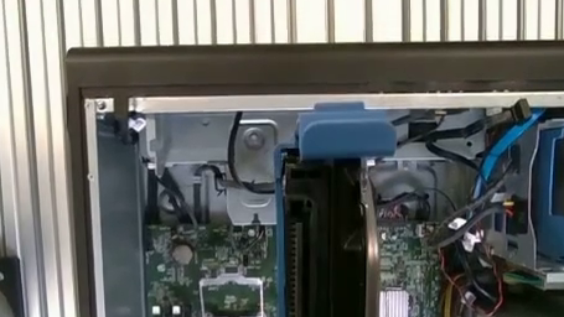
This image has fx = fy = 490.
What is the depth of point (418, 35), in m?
0.501
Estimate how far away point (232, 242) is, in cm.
51.0
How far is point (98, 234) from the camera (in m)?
0.372
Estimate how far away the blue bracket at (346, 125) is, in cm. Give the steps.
Physical size ≈ 1.3 cm
Opposite edges: (346, 103), (347, 159)
Size in the image = √((347 − 346)² + (159 − 103)²) = 56 px
Depth = focal length × physical size / size in the image = 490 × 1.3 / 56 = 11.4 cm
